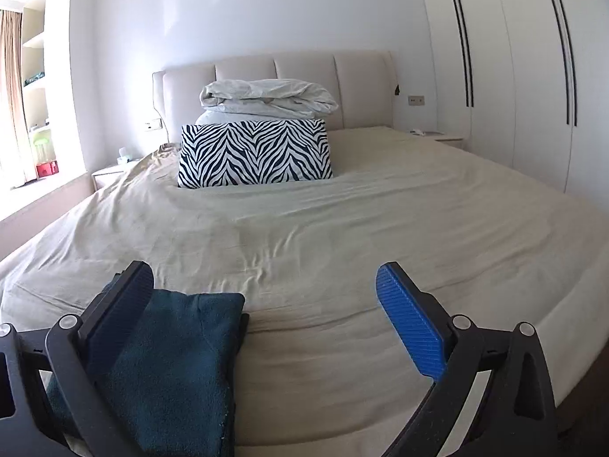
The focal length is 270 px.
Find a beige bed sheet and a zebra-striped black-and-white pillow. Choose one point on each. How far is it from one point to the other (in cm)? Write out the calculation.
Beige bed sheet: at (329, 384), depth ≈ 25.9 cm
Zebra-striped black-and-white pillow: at (248, 151), depth ≈ 109.6 cm
Offset across the image ≈ 41.2 cm
Depth offset = 109.6 - 25.9 = 83.7 cm
Total distance = √(offset across the image² + depth offset²) = √(41.2² + 83.7²) = 93.3 cm
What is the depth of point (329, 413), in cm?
22.0
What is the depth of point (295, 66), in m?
2.012
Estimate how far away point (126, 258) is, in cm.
57.7
